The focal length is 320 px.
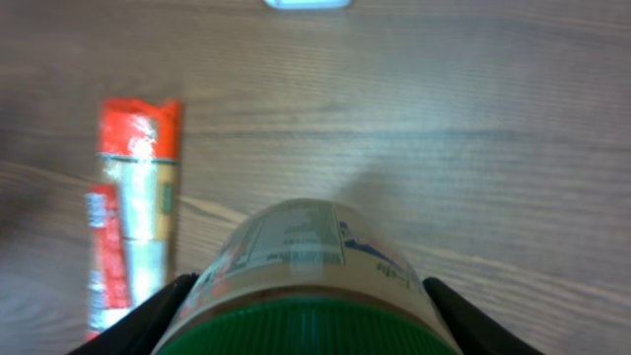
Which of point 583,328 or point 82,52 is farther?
point 82,52

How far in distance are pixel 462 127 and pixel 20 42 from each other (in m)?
0.529

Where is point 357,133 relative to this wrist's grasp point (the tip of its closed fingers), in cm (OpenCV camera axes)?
(4.4, -7.6, 21.8)

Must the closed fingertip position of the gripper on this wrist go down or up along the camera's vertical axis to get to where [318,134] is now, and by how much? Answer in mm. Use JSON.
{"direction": "up", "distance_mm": 76}

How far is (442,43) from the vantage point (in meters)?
0.299

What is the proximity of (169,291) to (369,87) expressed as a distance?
27.5 centimetres

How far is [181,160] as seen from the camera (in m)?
0.350

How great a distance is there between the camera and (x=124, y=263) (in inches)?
12.49

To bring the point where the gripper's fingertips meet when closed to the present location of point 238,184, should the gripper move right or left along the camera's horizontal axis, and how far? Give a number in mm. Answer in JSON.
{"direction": "left", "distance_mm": 78}

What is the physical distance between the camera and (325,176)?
0.318 m

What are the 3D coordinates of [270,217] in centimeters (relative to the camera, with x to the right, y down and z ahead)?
(-1.2, 1.2, 9.5)

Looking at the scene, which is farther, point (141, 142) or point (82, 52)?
point (82, 52)

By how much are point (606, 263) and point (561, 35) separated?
0.201 meters

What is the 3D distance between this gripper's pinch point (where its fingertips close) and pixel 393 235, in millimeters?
224

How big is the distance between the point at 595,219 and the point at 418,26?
0.760 feet

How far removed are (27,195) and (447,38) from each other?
1.672 feet

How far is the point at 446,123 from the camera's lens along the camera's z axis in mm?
297

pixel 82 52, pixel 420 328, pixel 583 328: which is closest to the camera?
pixel 420 328

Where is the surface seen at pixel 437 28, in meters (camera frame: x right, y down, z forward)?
(0.118, -0.140, 0.300)

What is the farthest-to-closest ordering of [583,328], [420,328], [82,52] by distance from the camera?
1. [82,52]
2. [583,328]
3. [420,328]

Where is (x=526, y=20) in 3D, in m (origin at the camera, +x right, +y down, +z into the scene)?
(0.193, -0.141, 0.285)

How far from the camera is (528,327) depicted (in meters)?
0.280

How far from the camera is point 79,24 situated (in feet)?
1.249

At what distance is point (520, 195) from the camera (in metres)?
0.284

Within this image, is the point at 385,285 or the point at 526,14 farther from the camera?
the point at 526,14

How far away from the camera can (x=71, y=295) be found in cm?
37.3
